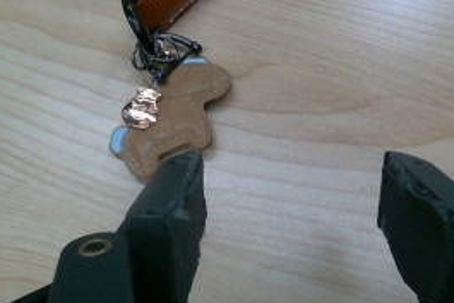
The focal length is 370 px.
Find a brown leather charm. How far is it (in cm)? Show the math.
Position in the image: (199, 83)
Opposite edges: (138, 175), (221, 69)
Apparent size = sqrt((221 - 138)^2 + (175 - 69)^2) = 135 px
Physical size: about 5.6 cm
Depth = focal length * physical size / apparent size = 370 * 5.6 / 135 = 15.3 cm
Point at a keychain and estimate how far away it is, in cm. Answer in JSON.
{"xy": [167, 120], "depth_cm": 15.1}
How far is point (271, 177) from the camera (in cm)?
14.7
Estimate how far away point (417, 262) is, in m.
0.081
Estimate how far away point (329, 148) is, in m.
0.152
